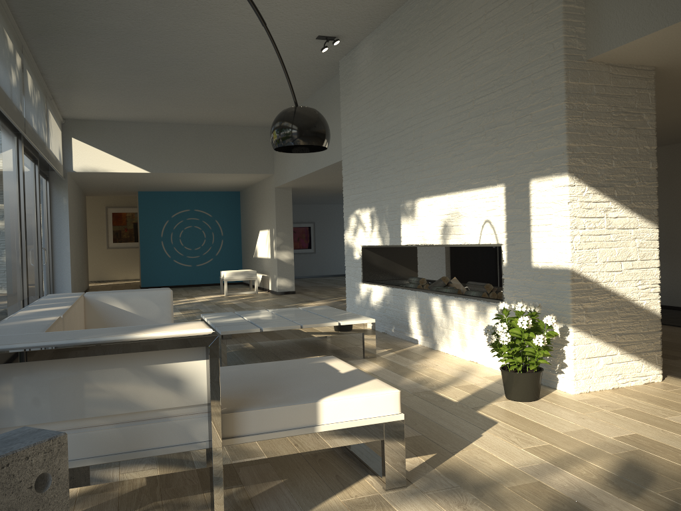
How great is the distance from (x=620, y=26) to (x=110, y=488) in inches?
133

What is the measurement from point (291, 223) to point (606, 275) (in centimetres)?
774

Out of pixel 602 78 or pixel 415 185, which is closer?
pixel 602 78

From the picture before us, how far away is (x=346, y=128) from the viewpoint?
6.75 m

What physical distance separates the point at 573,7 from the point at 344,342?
332 cm

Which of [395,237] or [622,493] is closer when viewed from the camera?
[622,493]

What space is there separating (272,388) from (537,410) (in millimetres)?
1599

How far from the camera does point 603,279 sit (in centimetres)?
350

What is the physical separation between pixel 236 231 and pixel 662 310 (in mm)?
9432

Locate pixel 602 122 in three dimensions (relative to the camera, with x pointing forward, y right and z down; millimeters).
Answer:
(3510, 1562, -748)

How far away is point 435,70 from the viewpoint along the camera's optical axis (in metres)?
4.80

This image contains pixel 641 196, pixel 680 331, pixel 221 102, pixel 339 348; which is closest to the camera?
pixel 641 196

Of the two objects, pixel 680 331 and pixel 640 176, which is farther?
pixel 680 331

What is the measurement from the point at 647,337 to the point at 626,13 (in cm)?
189

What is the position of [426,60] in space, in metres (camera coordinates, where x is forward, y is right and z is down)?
(4.94, 0.72, -1.57)

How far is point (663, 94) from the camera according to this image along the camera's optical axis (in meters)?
4.40

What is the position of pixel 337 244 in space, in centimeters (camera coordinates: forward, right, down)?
(1593, -8, -9)

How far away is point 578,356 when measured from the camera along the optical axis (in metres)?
3.44

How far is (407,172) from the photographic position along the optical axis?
5345 mm

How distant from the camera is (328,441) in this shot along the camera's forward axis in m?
2.11

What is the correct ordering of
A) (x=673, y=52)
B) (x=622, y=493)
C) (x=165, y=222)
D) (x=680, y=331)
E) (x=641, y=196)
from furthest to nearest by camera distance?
(x=165, y=222), (x=680, y=331), (x=641, y=196), (x=673, y=52), (x=622, y=493)

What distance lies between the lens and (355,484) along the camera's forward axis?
7.42ft

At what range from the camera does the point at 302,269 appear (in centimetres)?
1560
